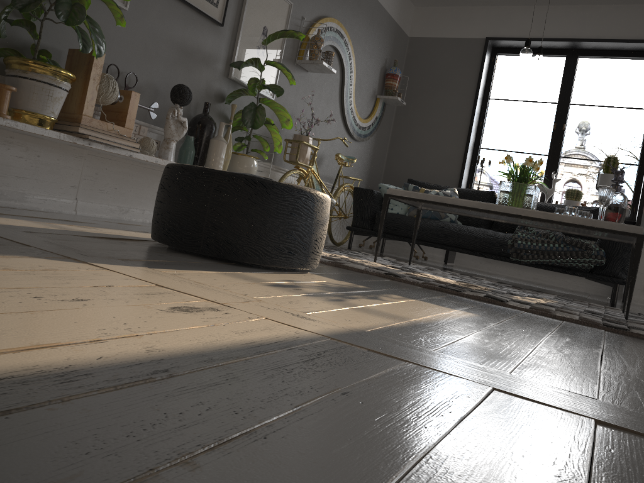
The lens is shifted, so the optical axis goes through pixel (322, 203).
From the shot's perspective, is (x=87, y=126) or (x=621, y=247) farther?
(x=621, y=247)

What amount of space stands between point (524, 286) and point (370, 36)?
9.79 feet

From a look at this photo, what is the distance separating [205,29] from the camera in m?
3.70

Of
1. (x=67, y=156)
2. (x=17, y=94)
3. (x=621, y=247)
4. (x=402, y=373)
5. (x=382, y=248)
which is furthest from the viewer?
(x=382, y=248)

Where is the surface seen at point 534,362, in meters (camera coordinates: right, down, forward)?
(0.48, 0.36, 1.26)

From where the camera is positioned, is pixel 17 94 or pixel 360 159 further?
pixel 360 159

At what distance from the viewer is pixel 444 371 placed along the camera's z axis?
39.2 inches

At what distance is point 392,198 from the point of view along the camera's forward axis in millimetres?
3629

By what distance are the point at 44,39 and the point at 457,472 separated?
9.33ft

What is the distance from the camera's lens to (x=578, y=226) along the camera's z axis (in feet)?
9.86

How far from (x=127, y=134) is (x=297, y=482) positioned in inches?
107

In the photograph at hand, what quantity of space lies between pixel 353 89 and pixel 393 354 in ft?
15.8

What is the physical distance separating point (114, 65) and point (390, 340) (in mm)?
2510

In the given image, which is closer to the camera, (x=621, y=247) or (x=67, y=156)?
(x=67, y=156)

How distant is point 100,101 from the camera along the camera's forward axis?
280cm

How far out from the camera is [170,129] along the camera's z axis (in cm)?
329

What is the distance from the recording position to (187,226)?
6.76 ft

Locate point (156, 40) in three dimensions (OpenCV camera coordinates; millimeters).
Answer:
(-994, -981, 3351)

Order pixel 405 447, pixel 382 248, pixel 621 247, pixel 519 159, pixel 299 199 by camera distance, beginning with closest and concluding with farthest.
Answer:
pixel 405 447 < pixel 299 199 < pixel 621 247 < pixel 382 248 < pixel 519 159

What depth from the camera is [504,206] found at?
10.5 feet

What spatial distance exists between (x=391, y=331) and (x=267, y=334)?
1.30 feet

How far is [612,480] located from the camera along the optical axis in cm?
64

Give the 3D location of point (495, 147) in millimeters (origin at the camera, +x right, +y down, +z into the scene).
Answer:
(11469, -3693, 36698)
